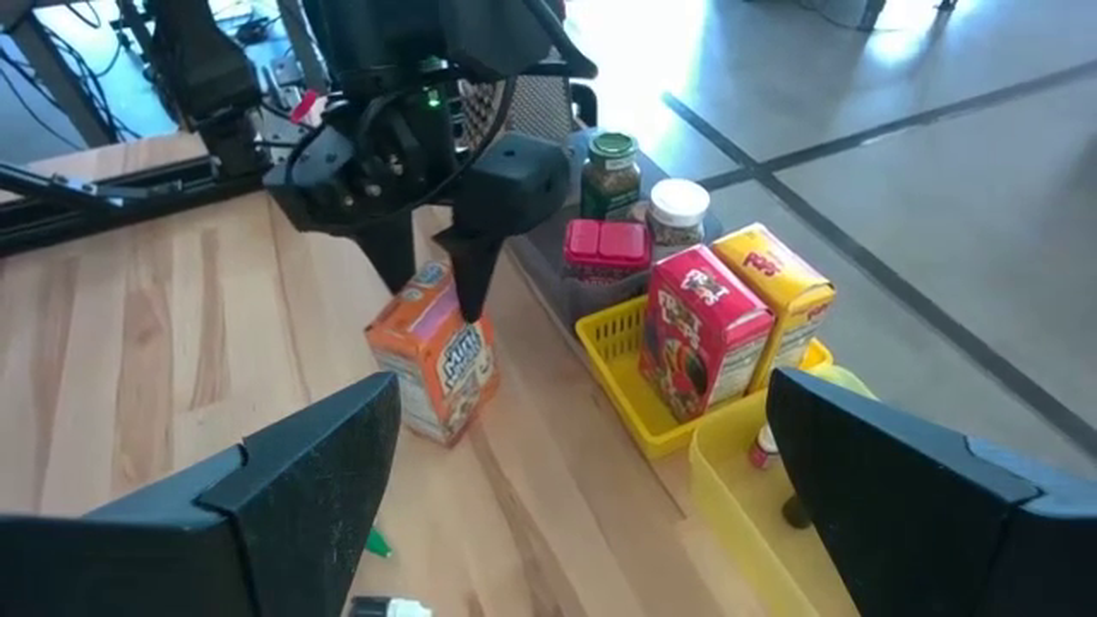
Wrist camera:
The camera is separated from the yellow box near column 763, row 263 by 14.0 inches.
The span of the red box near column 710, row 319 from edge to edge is 3.6 inches.
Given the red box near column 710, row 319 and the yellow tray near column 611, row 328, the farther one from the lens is the yellow tray.
